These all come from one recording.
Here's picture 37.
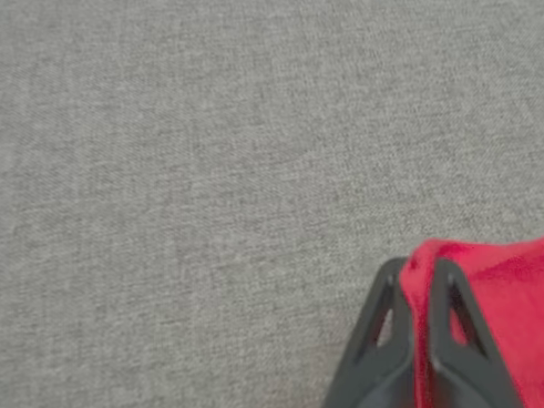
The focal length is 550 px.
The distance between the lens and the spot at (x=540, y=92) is 15.1 cm.
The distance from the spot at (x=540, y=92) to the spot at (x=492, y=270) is 6.8 cm.
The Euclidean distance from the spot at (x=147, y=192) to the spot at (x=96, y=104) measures 3.8 cm.
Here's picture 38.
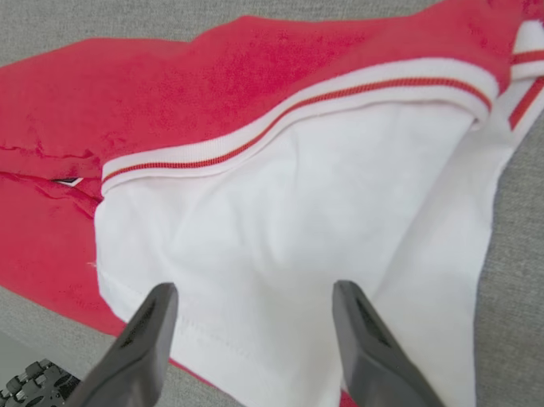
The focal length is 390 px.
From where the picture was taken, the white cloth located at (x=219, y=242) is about 14.0 cm away.
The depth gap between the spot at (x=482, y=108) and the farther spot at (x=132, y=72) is 7.2 cm.
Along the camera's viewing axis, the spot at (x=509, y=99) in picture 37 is 15.2 cm out.
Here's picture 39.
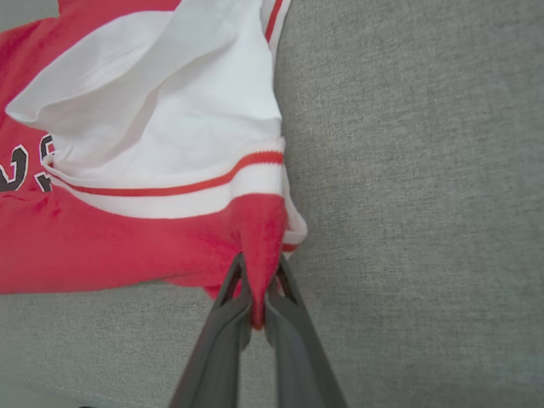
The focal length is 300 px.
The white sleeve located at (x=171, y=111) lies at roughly 13.9 cm from the camera.
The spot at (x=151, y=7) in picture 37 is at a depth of 20.3 cm.
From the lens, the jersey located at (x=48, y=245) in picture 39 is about 16.6 cm away.
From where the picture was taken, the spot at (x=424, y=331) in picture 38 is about 12.9 cm away.
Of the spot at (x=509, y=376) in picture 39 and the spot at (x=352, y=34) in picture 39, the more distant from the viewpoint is the spot at (x=352, y=34) in picture 39.
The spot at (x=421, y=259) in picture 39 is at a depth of 10.7 cm.
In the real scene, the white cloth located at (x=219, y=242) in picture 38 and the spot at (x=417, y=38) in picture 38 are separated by 8.9 cm, point to point.
